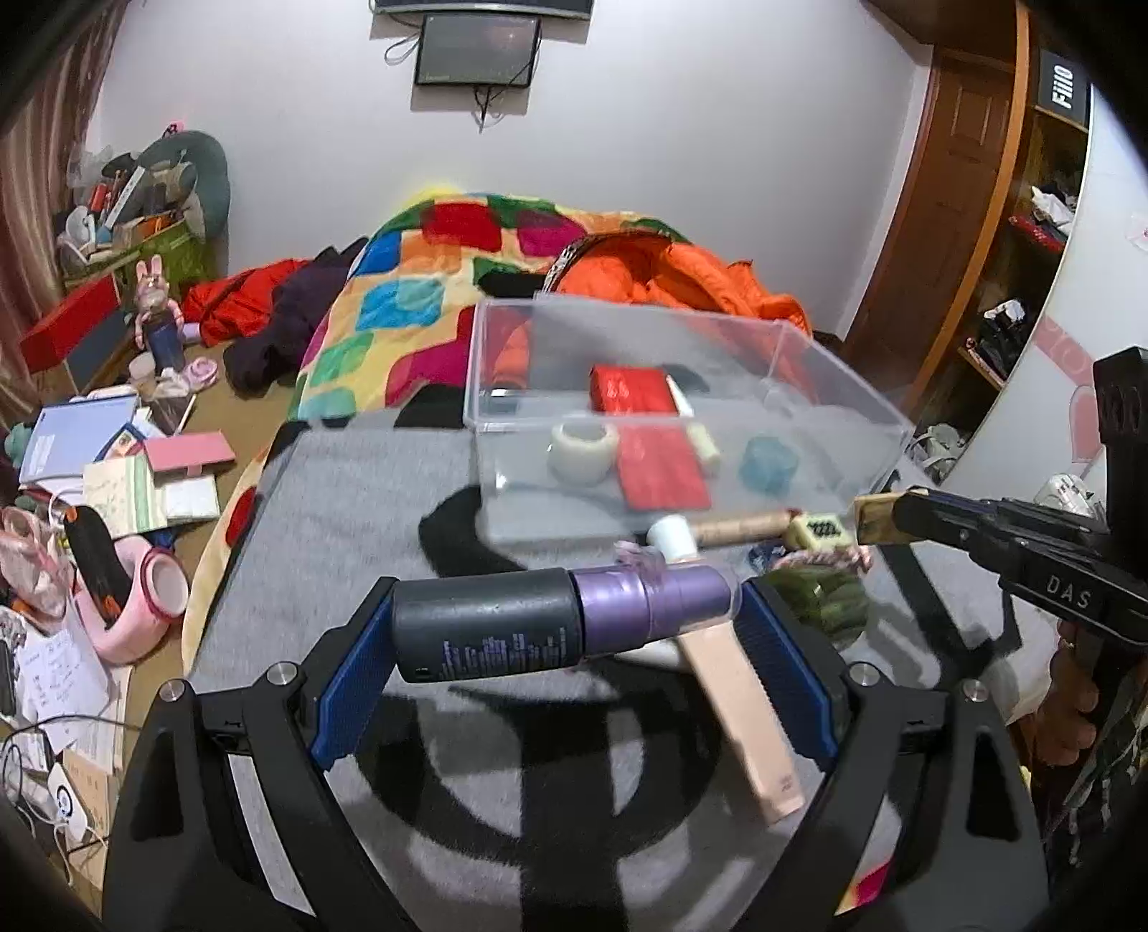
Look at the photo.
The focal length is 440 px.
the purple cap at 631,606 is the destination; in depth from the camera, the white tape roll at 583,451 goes closer
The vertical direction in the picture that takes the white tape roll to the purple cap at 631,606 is down.
